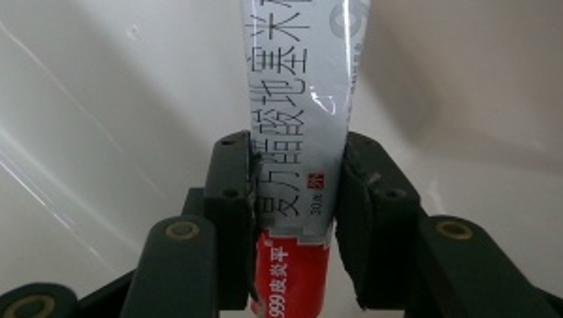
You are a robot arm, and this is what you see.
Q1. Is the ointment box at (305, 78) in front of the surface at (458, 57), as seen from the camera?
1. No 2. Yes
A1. 2

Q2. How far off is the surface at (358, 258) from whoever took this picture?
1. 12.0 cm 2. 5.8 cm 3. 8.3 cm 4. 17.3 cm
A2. 3

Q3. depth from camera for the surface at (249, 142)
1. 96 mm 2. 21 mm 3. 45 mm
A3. 1

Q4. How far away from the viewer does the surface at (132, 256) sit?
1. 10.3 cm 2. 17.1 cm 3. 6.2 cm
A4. 2

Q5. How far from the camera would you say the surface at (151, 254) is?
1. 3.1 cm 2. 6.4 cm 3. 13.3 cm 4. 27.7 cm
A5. 2

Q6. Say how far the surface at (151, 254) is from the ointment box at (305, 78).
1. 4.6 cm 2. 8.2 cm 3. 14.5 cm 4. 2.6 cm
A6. 1

